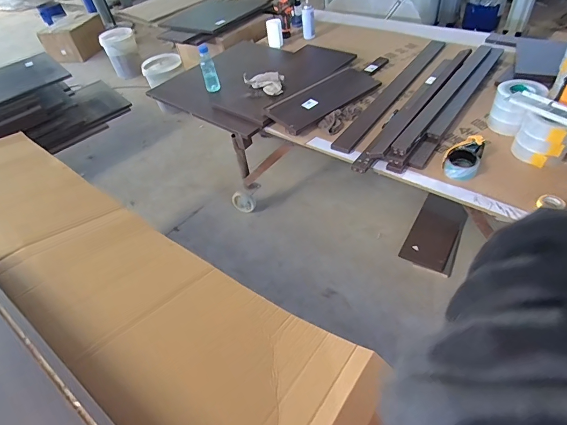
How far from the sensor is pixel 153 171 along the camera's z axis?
242.5 centimetres

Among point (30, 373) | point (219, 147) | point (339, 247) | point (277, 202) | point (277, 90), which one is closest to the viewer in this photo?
point (30, 373)

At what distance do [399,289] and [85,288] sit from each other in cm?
120.6

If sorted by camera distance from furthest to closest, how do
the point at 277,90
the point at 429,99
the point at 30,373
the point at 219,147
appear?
the point at 219,147 > the point at 277,90 > the point at 429,99 > the point at 30,373

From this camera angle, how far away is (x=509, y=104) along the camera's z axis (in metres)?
1.19

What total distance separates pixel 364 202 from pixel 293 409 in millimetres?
1470

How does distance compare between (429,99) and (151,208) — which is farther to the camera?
(151,208)

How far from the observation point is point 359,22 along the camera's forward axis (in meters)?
2.16

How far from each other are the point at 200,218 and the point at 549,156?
1.66 m

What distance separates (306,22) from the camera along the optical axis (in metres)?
2.11

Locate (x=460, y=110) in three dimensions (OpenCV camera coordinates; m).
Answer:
(0.664, -0.384, 1.339)

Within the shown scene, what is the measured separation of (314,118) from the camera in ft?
4.71

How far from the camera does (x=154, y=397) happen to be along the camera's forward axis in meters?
0.62

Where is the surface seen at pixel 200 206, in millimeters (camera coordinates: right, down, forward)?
(-501, -37, 2154)

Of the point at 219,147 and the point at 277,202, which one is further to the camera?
the point at 219,147

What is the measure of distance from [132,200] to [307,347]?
1.97 metres

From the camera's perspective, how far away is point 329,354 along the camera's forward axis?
0.67 metres

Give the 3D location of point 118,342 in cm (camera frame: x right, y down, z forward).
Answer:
(-33.3, 26.2, 72.1)

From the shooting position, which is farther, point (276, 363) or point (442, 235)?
point (442, 235)

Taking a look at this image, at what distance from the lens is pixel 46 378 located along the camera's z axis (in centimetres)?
61.0

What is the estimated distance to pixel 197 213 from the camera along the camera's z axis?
2121mm

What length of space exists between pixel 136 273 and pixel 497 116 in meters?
1.27

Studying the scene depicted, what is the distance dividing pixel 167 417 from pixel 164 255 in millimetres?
421
